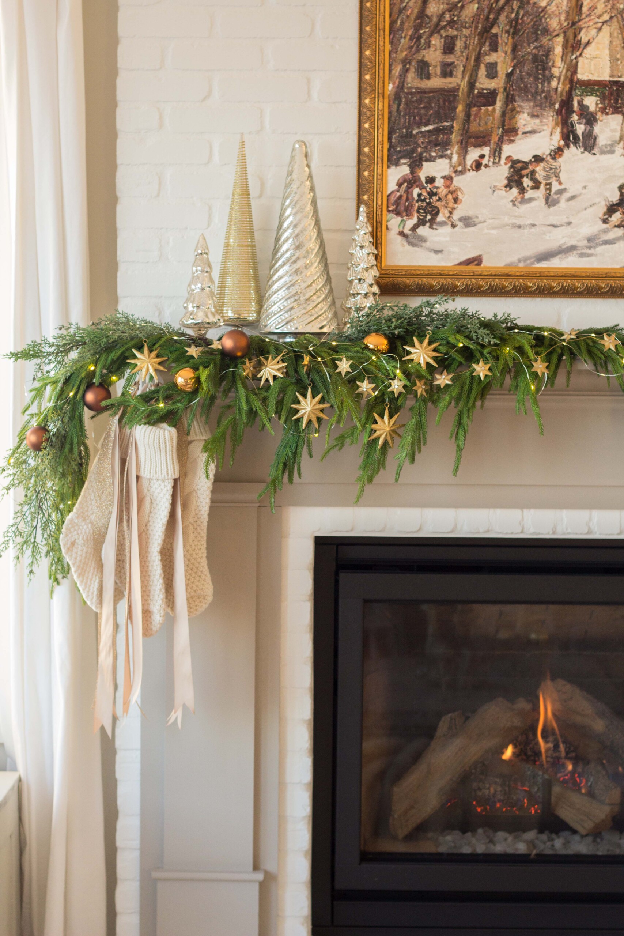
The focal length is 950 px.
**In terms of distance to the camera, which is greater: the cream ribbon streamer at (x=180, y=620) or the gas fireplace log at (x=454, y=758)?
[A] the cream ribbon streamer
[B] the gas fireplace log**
B

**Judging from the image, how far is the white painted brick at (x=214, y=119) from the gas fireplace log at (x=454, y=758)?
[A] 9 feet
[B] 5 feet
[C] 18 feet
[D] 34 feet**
B

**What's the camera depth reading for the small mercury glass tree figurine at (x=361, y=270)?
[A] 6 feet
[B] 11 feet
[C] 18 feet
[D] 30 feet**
A

